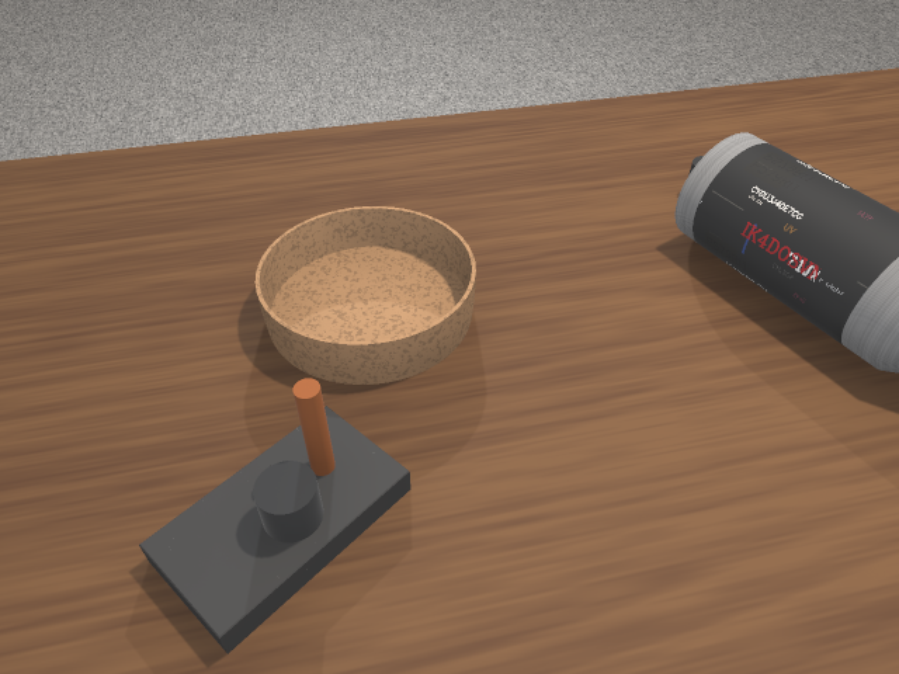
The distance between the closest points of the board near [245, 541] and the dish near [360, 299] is 1 inch.
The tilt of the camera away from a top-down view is 46 degrees.
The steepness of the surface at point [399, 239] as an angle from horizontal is 86 degrees.
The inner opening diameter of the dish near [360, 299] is 5 inches.
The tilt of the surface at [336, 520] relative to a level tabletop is 0 degrees.
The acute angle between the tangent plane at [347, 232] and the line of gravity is 2 degrees.
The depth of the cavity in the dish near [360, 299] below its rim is 1 inch.
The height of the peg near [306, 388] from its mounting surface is 2 inches.
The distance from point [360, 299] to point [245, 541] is 7 inches.
